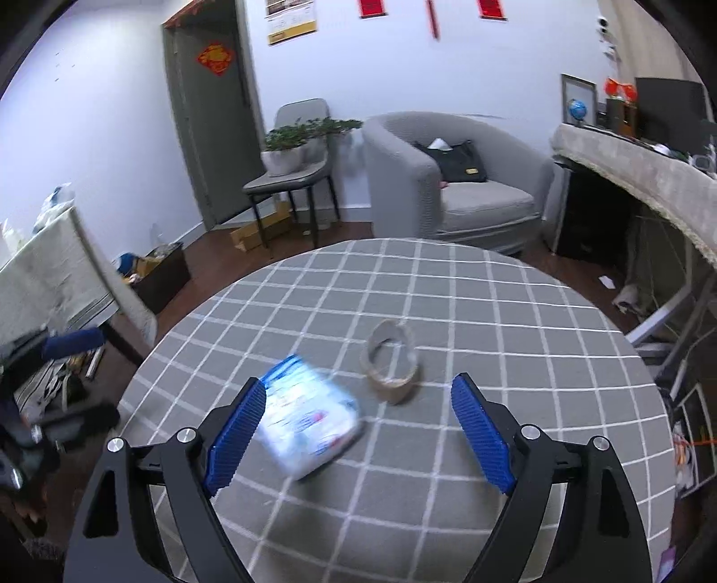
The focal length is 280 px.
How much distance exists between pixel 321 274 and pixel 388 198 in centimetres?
74.8

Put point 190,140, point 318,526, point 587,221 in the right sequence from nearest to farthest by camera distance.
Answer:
point 318,526 → point 587,221 → point 190,140

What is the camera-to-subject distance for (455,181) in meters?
1.091

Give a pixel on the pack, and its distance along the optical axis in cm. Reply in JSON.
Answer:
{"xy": [309, 424], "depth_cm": 14.3}

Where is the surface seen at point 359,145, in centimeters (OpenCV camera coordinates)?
(0.7, -90.5, 140.7)

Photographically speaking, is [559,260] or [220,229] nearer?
[559,260]

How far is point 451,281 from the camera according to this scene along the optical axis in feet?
0.867

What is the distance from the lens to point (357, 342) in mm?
218

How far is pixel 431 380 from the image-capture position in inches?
7.11

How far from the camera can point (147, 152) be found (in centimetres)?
136.9

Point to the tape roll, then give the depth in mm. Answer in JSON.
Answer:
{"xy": [395, 370], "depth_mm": 192}

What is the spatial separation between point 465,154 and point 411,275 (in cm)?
112.9

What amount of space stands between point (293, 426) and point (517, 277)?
253mm

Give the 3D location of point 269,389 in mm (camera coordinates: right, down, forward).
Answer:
(-58, 58, 170)

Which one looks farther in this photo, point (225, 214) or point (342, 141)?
point (225, 214)

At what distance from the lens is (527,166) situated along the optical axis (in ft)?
2.866

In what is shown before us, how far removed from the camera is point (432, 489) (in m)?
0.122

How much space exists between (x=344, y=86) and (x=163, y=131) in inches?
58.38

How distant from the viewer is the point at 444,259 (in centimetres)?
29.7
